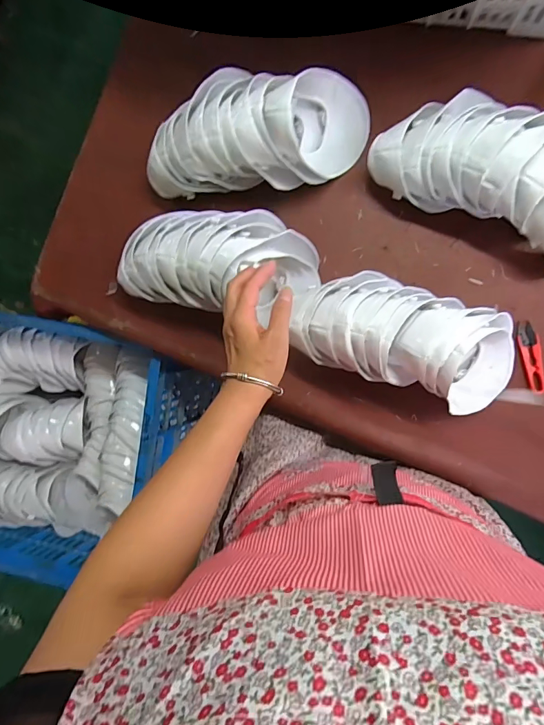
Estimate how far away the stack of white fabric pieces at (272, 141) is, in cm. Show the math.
Opposite edges: (152, 139), (369, 120)
Real size ≈ 31.1 cm
Apparent size = sqrt((369 - 152)^2 + (139 - 120)^2) = 218 px
Focal length ≈ 410 px
Depth = focal length * real size / apparent size = 410 * 31.1 / 218 = 58.5 cm
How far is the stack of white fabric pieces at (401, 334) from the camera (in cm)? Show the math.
Opposite edges: (294, 305), (512, 374)
Real size ≈ 30.9 cm
Apparent size = sqrt((512 - 294)^2 + (374 - 305)^2) = 229 px
Depth = focal length * real size / apparent size = 410 * 30.9 / 229 = 55.3 cm
